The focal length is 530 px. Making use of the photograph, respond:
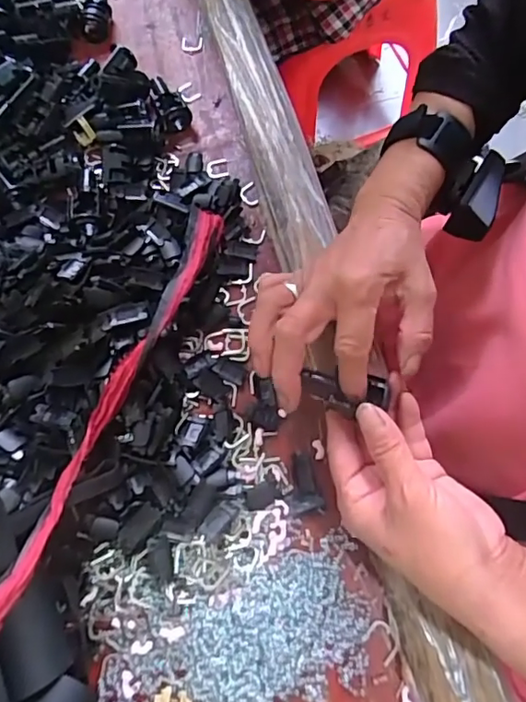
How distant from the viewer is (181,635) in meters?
0.34

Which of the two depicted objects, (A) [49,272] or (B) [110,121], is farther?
(B) [110,121]

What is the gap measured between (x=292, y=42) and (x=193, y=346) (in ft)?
1.48

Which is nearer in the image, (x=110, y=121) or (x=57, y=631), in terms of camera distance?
(x=57, y=631)

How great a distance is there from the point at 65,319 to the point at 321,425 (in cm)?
18.3

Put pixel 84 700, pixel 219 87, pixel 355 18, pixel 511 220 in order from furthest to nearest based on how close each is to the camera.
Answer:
pixel 355 18
pixel 219 87
pixel 511 220
pixel 84 700

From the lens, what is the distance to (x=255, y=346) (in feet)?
1.04

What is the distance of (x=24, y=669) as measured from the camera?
0.32 m

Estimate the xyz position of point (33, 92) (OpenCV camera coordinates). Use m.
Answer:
(-0.182, -0.206, 0.403)

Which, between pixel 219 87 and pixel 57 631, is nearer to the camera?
pixel 57 631

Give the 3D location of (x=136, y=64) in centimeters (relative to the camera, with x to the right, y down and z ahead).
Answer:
(-11.5, -26.1, 45.0)

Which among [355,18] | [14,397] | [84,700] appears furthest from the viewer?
[355,18]

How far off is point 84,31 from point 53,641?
1.538 ft

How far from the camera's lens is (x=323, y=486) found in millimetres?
363

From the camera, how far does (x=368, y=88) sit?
1204mm

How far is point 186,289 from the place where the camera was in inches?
14.42

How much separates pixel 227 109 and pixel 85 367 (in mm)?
250

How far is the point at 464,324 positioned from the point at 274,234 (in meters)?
0.16

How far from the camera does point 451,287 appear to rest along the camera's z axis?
416mm

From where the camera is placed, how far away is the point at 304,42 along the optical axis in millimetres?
616

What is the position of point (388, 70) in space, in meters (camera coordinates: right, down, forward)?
(0.310, -0.692, 1.181)

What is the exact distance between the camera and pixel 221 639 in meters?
0.34

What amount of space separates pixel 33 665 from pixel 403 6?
858 millimetres
